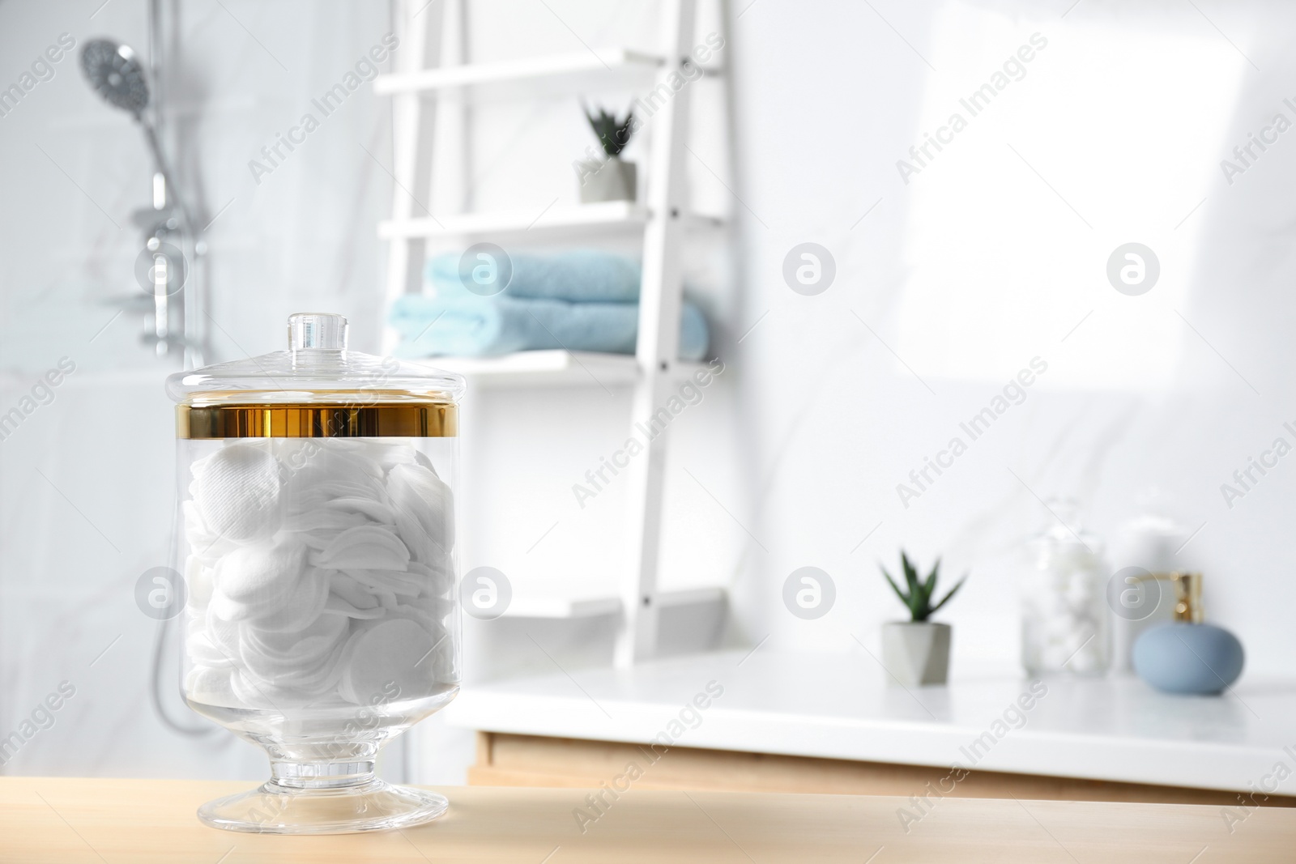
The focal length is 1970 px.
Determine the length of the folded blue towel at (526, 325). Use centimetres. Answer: about 35.5 cm
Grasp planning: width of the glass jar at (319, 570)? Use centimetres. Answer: about 14.0 cm
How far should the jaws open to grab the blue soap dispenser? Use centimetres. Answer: about 10.3 cm
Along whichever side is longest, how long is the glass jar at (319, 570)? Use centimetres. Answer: about 26.7 cm
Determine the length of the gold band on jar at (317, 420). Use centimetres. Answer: about 14.5 cm
